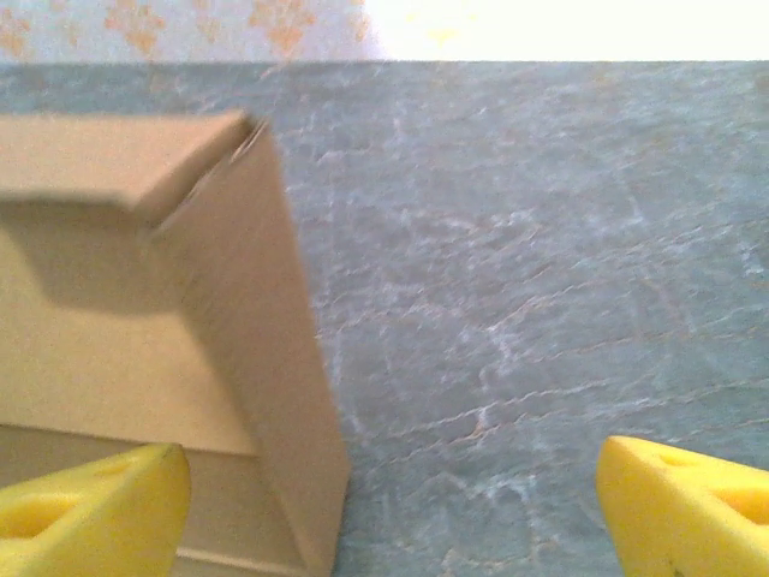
1. For a narrow frame that holds only half the photo, left or right, which half should go in so the part of the box at (x=204, y=341) is included? Format: JSON
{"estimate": "left"}
2. Suppose a robot must pull the thin cardboard lid at (x=135, y=162), not push it, so it lines up with the image centre. Which side of the thin cardboard lid at (x=135, y=162) should the gripper hold, left or right? Format: JSON
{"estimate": "right"}
3. Is the thin cardboard lid at (x=135, y=162) closest to the right or left edge of the photo? Format: JSON
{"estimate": "left"}
